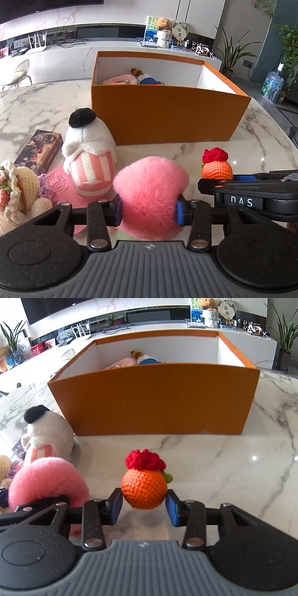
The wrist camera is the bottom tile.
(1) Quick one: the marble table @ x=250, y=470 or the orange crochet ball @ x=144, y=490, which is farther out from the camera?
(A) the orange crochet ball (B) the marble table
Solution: (B)
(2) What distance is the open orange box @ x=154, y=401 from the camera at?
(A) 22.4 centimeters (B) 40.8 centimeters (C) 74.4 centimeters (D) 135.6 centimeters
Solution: (A)
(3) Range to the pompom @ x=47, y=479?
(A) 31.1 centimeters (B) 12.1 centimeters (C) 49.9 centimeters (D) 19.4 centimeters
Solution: (B)
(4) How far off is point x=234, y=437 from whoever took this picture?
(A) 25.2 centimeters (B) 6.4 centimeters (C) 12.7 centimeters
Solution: (A)
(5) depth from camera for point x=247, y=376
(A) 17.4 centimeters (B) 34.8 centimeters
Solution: (A)
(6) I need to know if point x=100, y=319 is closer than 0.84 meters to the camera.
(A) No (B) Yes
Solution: (A)
